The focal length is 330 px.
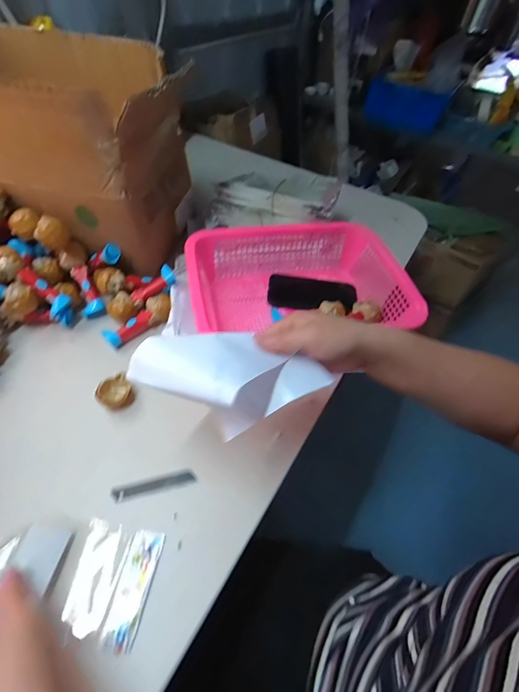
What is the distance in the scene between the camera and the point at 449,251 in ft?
3.861

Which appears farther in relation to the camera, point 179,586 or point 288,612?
point 288,612

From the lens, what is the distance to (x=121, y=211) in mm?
521

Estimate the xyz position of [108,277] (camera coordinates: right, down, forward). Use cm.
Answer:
(-24.9, -11.3, 54.8)

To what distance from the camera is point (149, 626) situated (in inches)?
12.80

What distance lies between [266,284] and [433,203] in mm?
1172

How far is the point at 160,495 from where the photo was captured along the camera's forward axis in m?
0.401

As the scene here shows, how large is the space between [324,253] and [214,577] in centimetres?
55.5

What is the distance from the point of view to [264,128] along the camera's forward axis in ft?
3.845

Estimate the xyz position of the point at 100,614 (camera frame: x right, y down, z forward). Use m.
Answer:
(-0.155, 0.261, 0.323)

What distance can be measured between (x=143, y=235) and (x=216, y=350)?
363 millimetres

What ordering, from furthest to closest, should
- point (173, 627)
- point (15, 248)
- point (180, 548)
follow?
point (15, 248) > point (180, 548) > point (173, 627)

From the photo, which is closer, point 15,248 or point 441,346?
point 441,346

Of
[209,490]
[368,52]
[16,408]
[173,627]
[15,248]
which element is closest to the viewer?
[173,627]

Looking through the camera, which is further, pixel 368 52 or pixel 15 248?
pixel 368 52

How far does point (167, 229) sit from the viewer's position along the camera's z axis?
2.145 ft

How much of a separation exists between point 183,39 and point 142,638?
151.7 cm

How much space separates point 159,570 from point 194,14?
1474 millimetres

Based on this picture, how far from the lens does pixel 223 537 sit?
1.265 feet

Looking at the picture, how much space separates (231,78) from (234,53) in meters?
0.072

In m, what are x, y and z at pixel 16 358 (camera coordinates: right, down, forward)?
(-0.375, 0.019, 0.512)

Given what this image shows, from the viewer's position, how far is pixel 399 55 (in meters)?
1.390

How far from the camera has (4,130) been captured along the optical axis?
1.483ft
